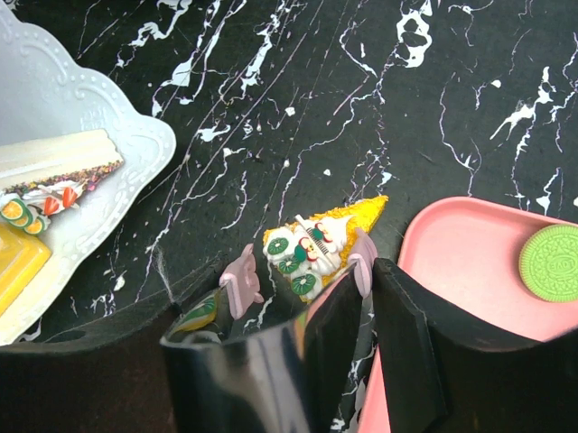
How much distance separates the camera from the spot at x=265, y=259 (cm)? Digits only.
24.2
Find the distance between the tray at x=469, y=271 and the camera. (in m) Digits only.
0.222
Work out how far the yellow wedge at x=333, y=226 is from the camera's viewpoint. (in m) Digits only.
0.204
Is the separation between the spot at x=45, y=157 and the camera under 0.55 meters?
yes
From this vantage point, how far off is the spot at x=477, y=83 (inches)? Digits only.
9.7
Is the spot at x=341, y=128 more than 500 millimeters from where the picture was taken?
no
